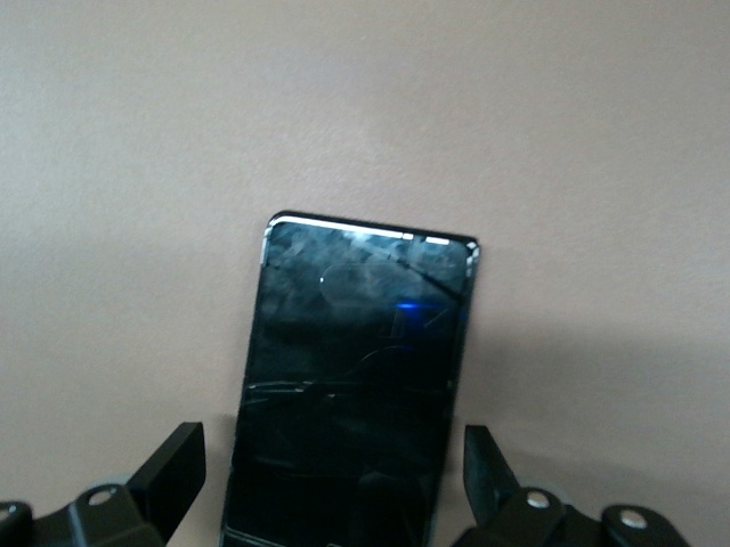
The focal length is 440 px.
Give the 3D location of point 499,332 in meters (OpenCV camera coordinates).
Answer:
(0.045, 0.020, 0.153)

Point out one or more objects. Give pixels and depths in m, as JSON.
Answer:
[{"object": "slim phone", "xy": [355, 377], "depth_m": 0.154}]

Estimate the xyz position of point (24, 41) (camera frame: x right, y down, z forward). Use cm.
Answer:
(-13.5, -9.2, 17.3)

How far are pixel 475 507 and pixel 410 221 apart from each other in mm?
94

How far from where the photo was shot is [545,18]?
151 mm

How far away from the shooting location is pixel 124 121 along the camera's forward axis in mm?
168

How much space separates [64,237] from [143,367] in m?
0.060

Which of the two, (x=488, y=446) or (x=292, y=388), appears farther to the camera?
(x=292, y=388)

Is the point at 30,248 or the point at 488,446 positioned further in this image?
the point at 30,248

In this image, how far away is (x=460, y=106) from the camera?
15.4cm

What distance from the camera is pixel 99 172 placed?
0.555 feet

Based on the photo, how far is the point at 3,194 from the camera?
0.570 feet

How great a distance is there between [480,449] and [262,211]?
10.9cm

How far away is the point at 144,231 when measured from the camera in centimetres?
16.7

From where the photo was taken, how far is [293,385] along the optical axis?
155 mm

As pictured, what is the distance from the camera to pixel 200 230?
165 mm
